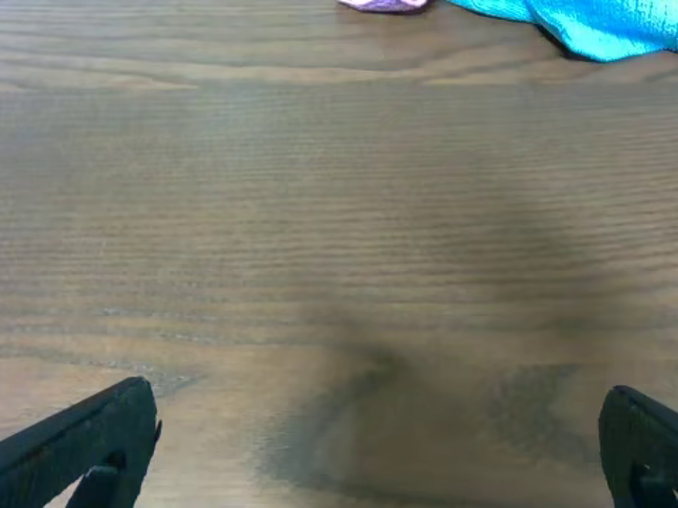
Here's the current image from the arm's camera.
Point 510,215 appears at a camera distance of 22.8 centimetres.
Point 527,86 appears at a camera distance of 27.6 centimetres.
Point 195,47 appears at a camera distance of 31.0 centimetres.
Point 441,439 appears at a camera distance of 17.6 centimetres.
